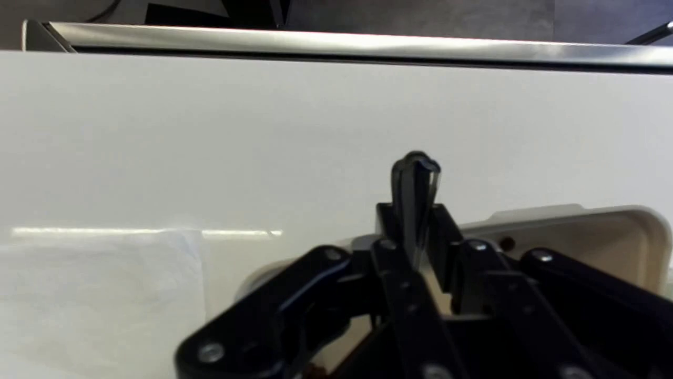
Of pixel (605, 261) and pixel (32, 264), pixel (32, 264) is lower.
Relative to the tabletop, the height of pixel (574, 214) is 83 millimetres.
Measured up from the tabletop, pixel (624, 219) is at 70 millimetres.
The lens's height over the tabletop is 273 millimetres.
